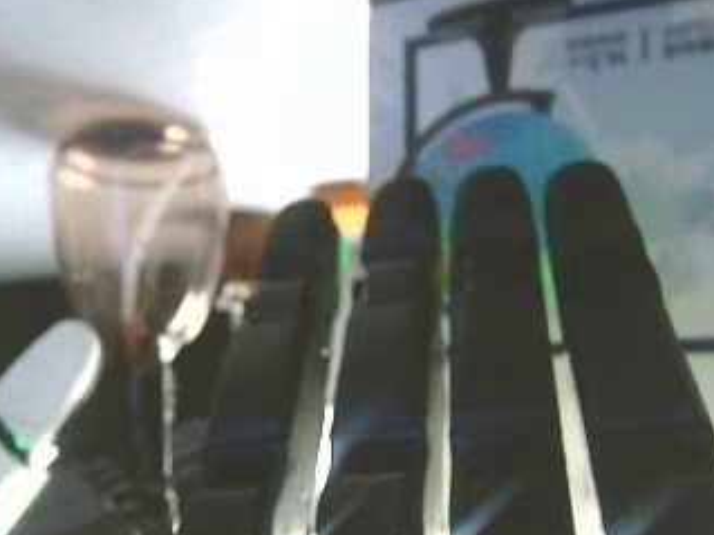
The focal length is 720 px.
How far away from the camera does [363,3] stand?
0.778 ft

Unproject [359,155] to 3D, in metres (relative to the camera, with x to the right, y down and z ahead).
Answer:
(0.000, -0.054, 0.367)

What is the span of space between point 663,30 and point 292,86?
0.135m

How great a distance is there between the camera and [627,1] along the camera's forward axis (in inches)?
8.42

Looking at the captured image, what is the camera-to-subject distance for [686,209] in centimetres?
19.9

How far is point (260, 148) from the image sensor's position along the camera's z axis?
36.1cm

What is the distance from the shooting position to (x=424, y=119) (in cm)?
22.6

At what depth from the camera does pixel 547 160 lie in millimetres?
212

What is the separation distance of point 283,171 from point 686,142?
22.6cm

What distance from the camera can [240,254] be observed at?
46.9 centimetres

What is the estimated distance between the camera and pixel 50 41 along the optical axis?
257 millimetres

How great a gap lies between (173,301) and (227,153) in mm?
83

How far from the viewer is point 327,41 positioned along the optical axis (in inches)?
10.24

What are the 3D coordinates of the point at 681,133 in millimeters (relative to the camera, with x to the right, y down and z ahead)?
(82, -33, 203)

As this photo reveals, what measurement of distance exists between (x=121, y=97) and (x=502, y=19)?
0.515 ft

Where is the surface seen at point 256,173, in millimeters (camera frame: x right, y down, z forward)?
(-55, -50, 397)
